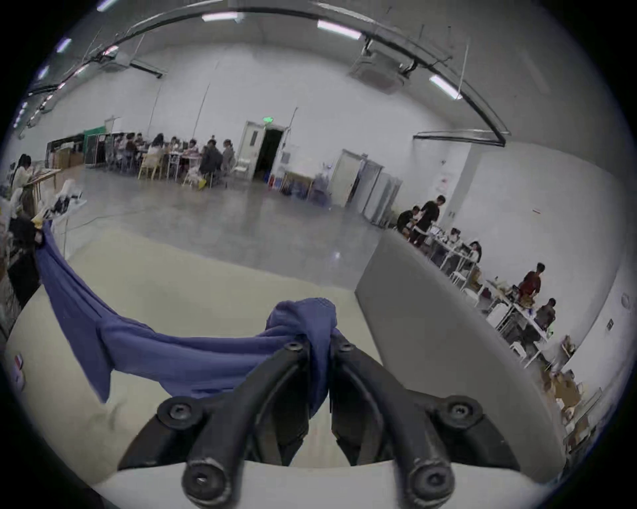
distance from the spot at x=367, y=130 to the spot at x=329, y=173? (in meters) Format: JSON
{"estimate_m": 2.15}
Depth to the spot at x=379, y=130, please. (in meters) Format: JSON
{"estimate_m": 5.65}
Can you see whether the spot at x=367, y=130 or the spot at x=284, y=232 is farther from the camera? Format: JSON
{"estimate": "spot at x=367, y=130"}
How far off is the spot at x=329, y=173 from whoever took this picture? (in meters) Format: JSON
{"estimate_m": 6.30}
Range to the spot at x=383, y=158? (in meters) Format: JSON
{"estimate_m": 6.16}
Straight-line distance, the spot at x=383, y=158 to the spot at x=283, y=112? (in meters) Format: JSON
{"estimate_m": 3.92}
